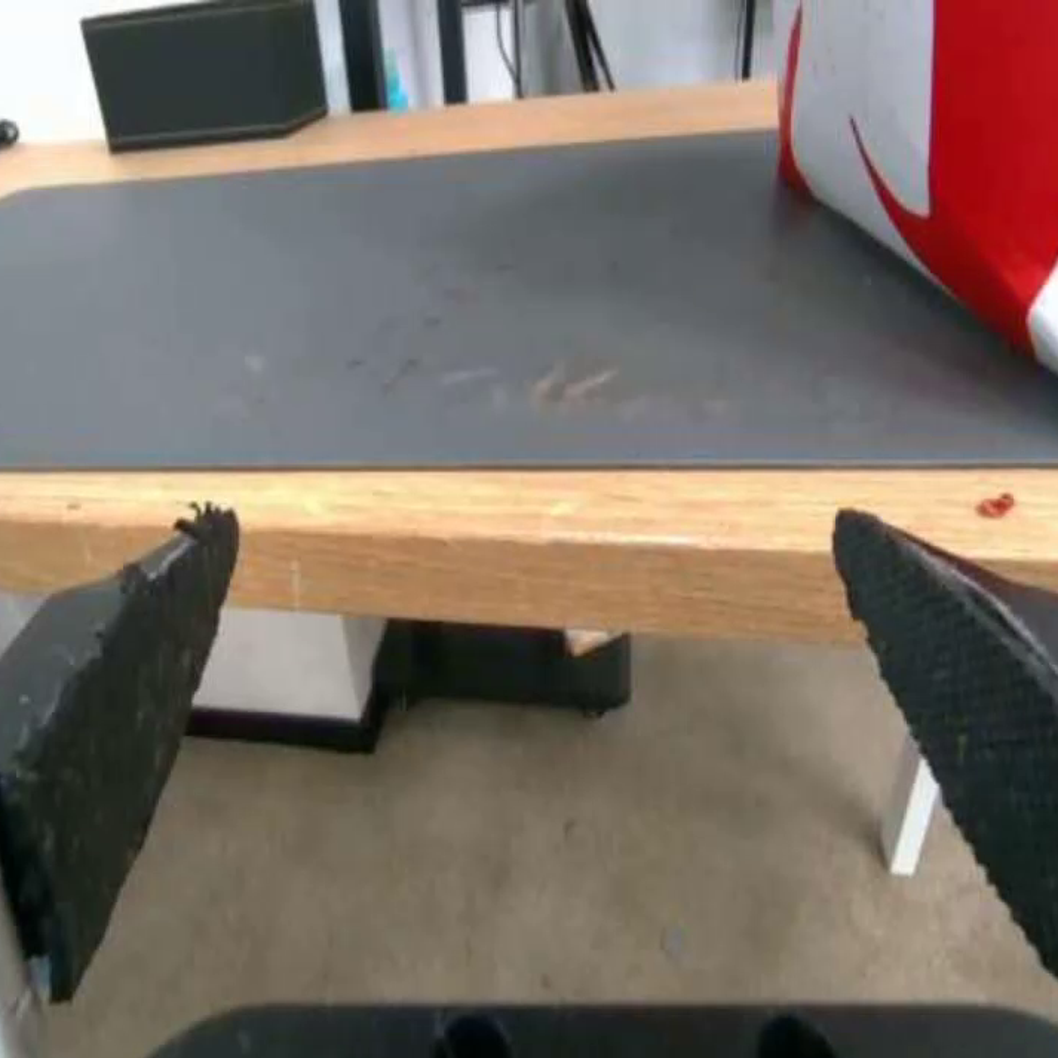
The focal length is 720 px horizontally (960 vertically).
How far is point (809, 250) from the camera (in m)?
0.337
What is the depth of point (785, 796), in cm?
116.8
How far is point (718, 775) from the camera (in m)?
1.204
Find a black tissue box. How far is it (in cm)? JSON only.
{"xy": [229, 69], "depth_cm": 71.3}
